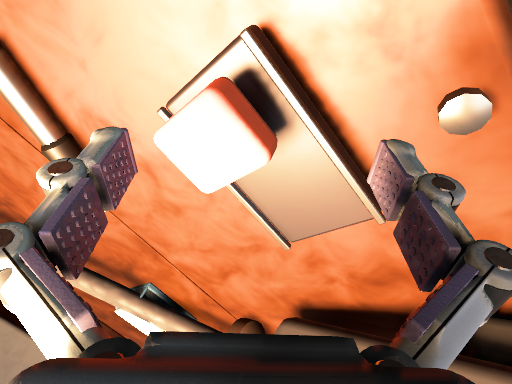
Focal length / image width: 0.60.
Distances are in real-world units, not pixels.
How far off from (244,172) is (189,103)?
55 mm

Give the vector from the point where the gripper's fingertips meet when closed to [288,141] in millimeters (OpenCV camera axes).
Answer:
(26, -22, 101)

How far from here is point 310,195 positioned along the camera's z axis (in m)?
0.27

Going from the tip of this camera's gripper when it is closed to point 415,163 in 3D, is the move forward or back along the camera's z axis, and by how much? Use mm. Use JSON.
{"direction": "back", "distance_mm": 21}

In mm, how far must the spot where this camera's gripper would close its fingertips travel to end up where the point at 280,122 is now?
100

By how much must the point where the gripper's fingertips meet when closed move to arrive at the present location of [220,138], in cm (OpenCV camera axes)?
(-2.1, -1.6, 5.4)

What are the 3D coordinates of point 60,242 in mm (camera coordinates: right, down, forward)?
(-56, 14, 89)

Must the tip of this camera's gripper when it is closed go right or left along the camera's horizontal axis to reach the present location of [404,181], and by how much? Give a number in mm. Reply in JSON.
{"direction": "right", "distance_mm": 54}

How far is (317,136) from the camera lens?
221mm

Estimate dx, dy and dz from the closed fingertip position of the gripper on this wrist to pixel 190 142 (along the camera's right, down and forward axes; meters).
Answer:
(-0.041, -0.015, 0.062)

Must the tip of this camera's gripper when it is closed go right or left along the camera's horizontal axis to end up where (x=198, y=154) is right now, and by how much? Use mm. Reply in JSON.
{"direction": "left", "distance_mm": 36}

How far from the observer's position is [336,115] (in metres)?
0.24

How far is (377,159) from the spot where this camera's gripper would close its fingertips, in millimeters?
54

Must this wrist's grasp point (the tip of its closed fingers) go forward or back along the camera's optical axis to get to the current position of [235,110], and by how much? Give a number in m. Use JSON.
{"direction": "forward", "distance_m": 0.046}

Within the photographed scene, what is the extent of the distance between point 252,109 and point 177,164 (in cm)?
6.7

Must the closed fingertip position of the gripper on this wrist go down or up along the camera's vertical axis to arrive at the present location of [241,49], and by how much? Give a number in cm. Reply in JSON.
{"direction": "up", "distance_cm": 7.7}

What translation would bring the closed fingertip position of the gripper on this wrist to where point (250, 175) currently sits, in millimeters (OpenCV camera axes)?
(-4, 2, 136)

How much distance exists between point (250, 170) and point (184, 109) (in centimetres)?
5.6

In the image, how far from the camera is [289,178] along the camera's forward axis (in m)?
0.26

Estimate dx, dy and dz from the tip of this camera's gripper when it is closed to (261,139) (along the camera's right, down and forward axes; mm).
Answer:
(4, -16, 55)
